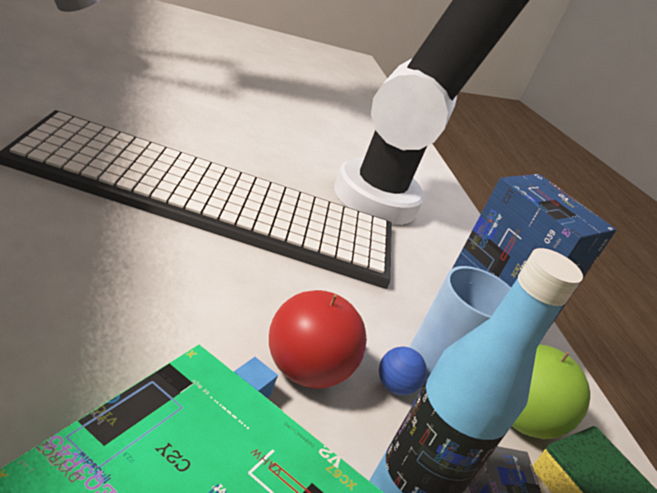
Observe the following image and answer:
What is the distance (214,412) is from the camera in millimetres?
402

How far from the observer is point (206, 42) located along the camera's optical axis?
3.762ft

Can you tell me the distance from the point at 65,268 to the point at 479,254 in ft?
1.314

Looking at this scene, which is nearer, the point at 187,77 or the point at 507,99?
the point at 187,77

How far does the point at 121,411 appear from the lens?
38.2cm

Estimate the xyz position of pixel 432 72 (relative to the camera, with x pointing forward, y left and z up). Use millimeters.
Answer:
(714, -119, 199)

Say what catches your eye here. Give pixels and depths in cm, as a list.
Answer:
- bottle (477, 386): 37.1 cm
- keyboard (204, 195): 69.5 cm

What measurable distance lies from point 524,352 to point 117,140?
0.548 meters

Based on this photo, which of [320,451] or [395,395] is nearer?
[320,451]

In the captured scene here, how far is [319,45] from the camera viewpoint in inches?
53.16

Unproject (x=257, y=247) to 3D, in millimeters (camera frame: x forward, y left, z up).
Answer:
(676, 77, -1)

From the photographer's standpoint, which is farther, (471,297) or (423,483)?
(471,297)

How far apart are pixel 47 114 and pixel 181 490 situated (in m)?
0.572

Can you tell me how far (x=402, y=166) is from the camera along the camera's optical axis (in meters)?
0.782

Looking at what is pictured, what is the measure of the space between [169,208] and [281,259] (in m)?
0.130

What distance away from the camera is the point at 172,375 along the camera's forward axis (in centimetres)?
41.6

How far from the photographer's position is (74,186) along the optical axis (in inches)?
25.82

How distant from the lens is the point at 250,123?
92.4cm
